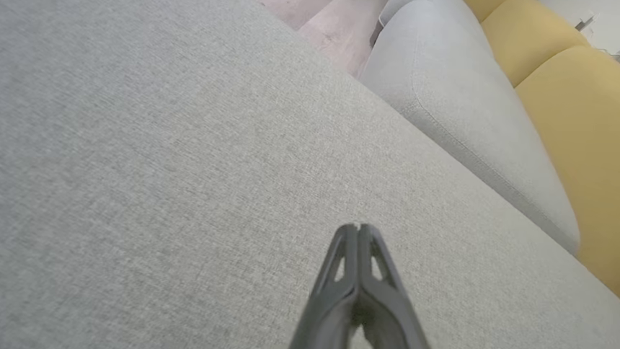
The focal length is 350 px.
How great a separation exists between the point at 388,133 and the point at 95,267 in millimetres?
274

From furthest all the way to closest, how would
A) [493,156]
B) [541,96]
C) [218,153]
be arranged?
[541,96] → [493,156] → [218,153]

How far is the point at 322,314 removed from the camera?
0.068 m

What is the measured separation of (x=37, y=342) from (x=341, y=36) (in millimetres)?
1658

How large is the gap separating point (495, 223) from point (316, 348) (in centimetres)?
35.6

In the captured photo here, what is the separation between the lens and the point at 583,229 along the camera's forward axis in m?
0.765

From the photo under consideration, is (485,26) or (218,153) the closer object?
(218,153)

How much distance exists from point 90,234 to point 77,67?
0.100m

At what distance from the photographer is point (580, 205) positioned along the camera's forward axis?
2.682 feet

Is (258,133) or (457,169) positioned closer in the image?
(258,133)

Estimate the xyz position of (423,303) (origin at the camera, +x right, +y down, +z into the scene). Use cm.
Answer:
(7.3, 8.3, 21.5)

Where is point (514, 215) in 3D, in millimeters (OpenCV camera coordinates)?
(266, 53, 427)

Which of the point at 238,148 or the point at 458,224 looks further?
the point at 458,224

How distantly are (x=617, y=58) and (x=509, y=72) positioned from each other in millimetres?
532

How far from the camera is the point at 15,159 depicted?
6.06 inches

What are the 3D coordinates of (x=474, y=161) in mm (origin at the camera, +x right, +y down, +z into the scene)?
(309, -25, 637)

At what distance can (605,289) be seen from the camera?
0.476 m

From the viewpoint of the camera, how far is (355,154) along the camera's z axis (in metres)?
0.286

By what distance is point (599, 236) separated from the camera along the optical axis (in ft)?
2.367

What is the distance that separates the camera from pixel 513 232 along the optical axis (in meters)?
0.369

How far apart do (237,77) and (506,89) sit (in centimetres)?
113.5

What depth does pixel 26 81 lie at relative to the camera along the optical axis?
0.590ft

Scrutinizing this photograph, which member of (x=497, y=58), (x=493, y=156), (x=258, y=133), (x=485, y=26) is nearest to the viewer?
(x=258, y=133)
